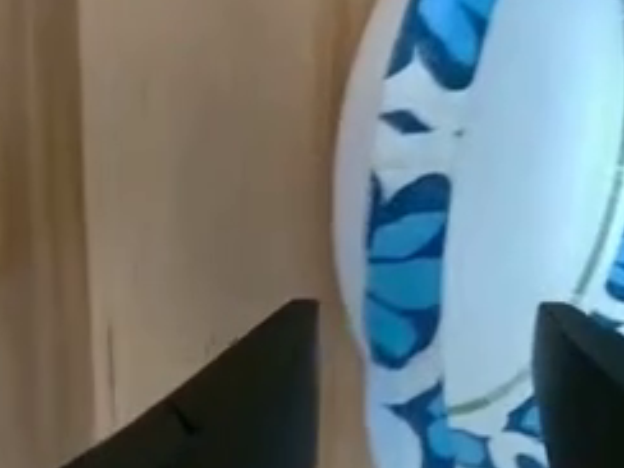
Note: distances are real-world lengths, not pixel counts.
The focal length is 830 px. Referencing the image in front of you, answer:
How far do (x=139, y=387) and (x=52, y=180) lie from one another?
3.9 centimetres

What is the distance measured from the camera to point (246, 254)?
0.490ft

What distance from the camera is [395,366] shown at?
0.374 feet

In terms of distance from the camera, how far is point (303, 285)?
162 mm

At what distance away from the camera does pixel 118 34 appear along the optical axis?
4.70 inches

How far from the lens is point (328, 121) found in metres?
0.16

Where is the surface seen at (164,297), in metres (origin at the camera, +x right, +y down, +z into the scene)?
(-0.024, 0.010, 0.137)

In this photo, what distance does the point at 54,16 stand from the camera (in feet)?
0.37

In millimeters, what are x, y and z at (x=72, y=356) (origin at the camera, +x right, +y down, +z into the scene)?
(-35, 18, 127)

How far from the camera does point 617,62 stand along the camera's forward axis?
0.743 feet

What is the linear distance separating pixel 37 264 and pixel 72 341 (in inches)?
0.56

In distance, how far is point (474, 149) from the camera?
0.646ft

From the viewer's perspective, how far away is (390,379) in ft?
0.38

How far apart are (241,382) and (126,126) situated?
5.7cm

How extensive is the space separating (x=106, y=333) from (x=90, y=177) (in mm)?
25

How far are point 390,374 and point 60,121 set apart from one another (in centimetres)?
5.7

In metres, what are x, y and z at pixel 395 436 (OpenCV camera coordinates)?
(0.012, 0.029, 0.118)
